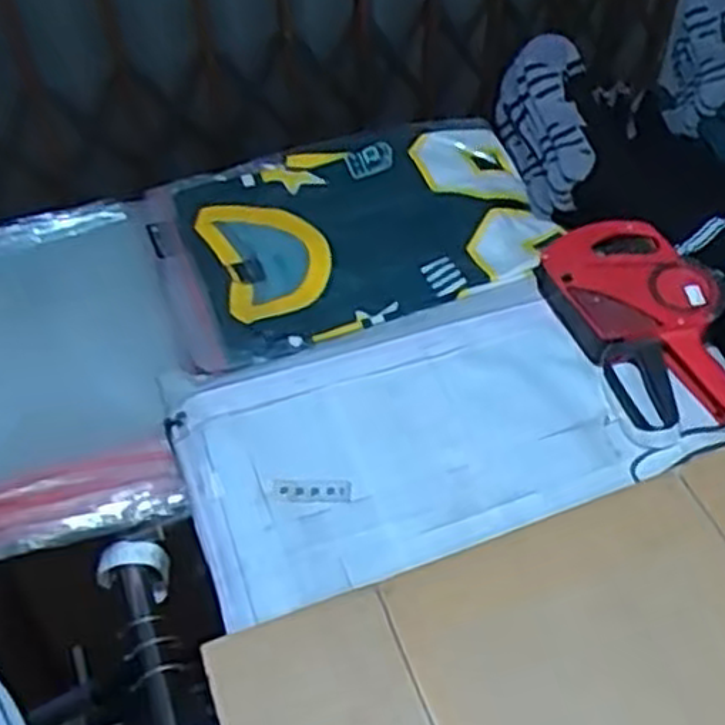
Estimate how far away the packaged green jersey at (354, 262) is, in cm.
98.4
